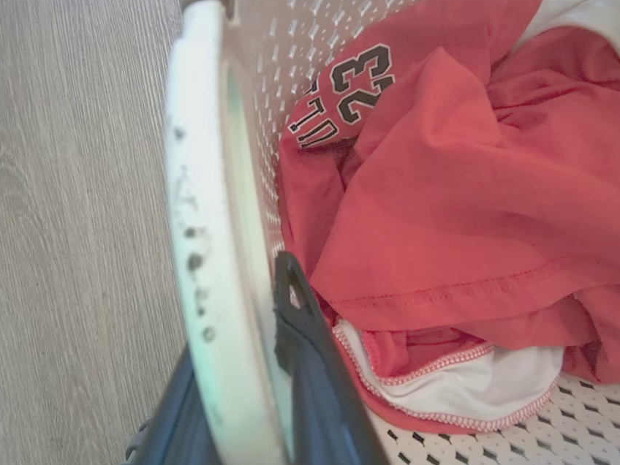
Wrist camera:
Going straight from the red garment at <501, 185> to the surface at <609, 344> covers 10.2 cm.
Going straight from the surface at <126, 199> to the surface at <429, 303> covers 31.8 cm.
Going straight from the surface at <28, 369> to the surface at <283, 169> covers 37.1 cm.
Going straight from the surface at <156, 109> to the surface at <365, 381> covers 33.6 cm.
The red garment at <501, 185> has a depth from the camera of 13.1 cm.
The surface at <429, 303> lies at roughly 15.2 cm from the camera.
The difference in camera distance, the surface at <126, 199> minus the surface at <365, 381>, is 19.2 cm.
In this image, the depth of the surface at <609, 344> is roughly 17.0 cm.
